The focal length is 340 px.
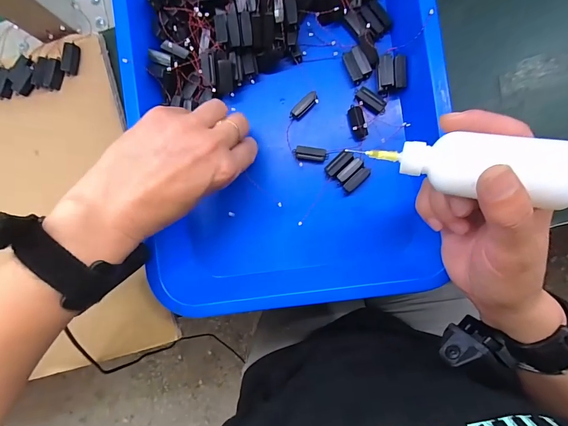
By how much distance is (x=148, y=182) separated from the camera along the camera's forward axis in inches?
9.01

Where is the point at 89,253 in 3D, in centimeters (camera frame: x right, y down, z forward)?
(-12.2, 2.5, 21.5)

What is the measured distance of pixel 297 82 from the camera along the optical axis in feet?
1.082

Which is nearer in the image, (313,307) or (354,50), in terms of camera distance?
(354,50)

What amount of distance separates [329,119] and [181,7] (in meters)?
0.169

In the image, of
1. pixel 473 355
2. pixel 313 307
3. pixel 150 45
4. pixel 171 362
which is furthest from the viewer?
pixel 171 362

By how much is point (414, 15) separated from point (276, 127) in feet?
0.491

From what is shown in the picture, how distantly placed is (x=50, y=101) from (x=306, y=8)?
419 mm

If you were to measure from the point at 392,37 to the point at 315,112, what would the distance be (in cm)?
9.8

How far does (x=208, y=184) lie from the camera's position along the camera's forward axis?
0.241m

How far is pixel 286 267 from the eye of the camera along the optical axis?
329 mm

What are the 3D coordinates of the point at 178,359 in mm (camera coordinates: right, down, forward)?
(-327, 454, 1064)

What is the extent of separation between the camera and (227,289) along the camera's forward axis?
0.318 m

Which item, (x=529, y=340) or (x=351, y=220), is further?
(x=351, y=220)

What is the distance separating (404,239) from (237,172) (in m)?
0.154

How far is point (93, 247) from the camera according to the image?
0.710 feet

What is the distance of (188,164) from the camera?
23.3cm

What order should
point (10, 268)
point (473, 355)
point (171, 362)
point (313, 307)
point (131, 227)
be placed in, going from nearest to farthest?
point (10, 268), point (131, 227), point (473, 355), point (313, 307), point (171, 362)

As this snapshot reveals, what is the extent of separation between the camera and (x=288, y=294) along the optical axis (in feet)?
1.067

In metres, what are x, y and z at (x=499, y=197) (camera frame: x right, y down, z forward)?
(0.108, -0.008, 0.171)

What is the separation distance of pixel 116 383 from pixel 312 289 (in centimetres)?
104.0

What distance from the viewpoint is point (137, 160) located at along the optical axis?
0.743 ft

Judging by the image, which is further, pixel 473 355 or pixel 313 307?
pixel 313 307
